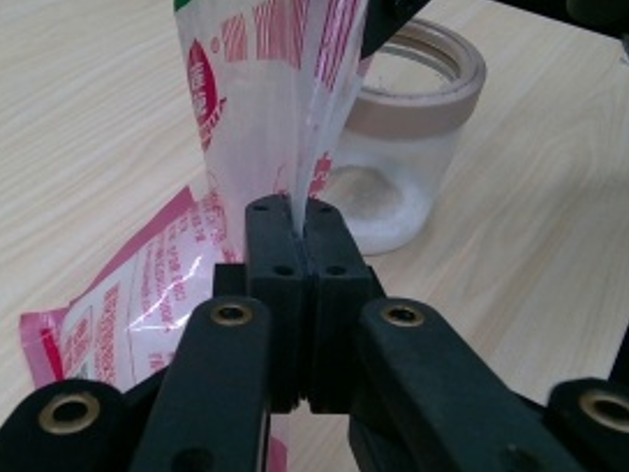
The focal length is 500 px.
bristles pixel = Not in the image.
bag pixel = (262, 79)
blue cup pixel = Not in view.
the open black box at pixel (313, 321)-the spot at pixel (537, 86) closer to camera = Not in this picture.
